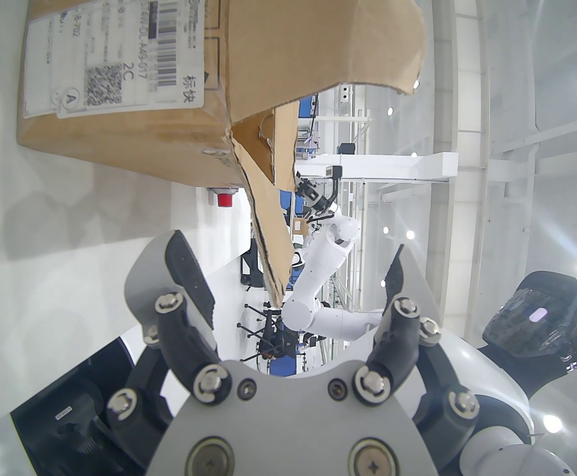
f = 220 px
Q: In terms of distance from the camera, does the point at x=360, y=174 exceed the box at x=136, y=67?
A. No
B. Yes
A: B
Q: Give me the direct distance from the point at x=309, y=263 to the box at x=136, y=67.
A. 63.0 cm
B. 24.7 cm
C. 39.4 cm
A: A
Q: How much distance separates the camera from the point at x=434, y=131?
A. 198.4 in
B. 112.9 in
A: A
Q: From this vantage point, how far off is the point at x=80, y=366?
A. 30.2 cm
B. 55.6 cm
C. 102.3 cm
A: B
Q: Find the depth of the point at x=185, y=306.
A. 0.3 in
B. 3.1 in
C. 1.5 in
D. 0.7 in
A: B
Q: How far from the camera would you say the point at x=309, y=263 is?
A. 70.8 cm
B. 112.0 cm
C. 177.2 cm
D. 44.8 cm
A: A
